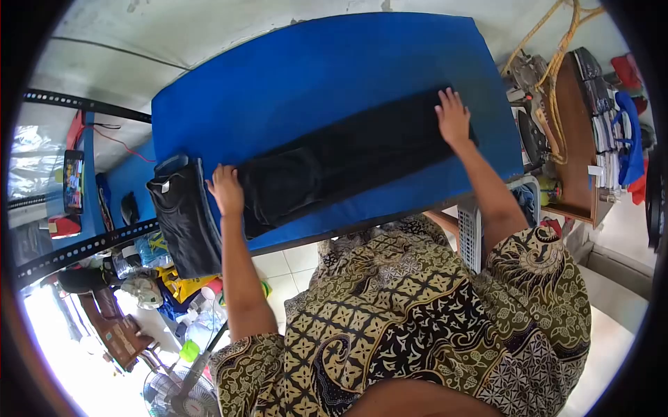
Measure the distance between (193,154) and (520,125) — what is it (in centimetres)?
108.9

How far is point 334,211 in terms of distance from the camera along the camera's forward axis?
0.525 metres

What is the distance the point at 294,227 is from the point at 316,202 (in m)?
0.093

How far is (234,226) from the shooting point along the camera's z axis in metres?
0.405

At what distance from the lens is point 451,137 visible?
426 mm

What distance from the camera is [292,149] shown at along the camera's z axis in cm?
47.5

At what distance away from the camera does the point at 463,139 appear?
16.42 inches

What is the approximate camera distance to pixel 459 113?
0.431m

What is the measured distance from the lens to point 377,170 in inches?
18.76

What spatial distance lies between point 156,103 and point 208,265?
586 mm

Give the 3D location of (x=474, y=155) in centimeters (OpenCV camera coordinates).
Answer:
(30.1, -9.7, 38.9)

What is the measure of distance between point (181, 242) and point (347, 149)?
20.79 inches

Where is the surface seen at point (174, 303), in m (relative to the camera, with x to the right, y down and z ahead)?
(-1.241, 0.797, 1.143)

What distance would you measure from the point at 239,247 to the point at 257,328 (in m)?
0.169

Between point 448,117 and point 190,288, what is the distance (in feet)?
5.588

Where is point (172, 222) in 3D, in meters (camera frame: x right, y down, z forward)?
(-0.468, 0.067, 0.475)

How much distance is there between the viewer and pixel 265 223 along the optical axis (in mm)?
498

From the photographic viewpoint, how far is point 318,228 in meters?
0.536
